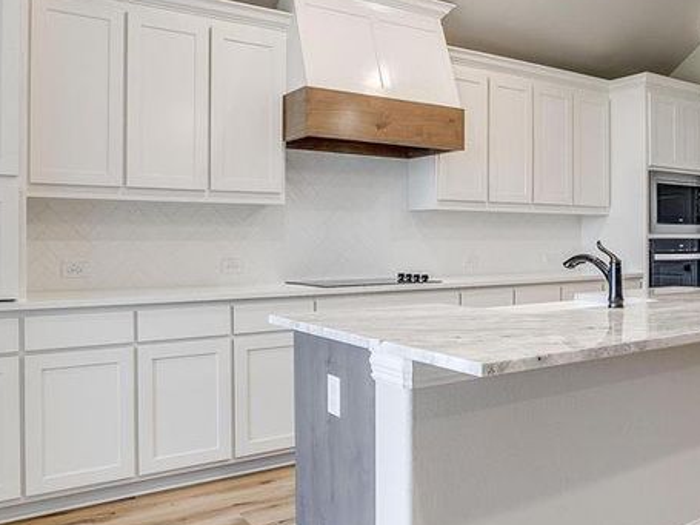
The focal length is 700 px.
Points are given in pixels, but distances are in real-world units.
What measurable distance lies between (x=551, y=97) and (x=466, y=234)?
1.21 m

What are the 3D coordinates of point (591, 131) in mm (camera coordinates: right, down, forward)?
(1898, -1025, 5281)

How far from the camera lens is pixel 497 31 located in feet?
16.3

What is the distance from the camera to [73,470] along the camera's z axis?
328 cm

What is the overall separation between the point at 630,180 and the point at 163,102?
3.46 metres

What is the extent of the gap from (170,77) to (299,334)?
6.13 feet

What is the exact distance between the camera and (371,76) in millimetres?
4055

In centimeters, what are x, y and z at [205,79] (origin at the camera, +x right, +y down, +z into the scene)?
(-74, -97, 380)

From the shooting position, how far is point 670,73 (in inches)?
226

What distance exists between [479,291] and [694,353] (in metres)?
1.99

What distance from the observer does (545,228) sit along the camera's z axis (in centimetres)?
551

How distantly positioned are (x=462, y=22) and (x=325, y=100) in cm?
159

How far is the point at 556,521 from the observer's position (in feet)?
6.97

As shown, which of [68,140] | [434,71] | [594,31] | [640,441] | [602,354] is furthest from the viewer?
[594,31]

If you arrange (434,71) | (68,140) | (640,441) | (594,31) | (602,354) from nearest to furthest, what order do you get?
1. (602,354)
2. (640,441)
3. (68,140)
4. (434,71)
5. (594,31)

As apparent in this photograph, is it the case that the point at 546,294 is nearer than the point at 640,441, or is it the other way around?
the point at 640,441

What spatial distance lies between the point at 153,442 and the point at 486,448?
1985 mm

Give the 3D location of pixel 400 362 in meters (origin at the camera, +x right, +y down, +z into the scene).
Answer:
(0.14, 0.25, 1.79)

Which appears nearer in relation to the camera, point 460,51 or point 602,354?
point 602,354

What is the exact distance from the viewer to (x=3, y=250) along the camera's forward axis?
10.3 feet

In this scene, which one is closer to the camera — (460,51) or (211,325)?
(211,325)

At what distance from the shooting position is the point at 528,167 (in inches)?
196

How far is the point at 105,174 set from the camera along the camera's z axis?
3.59m
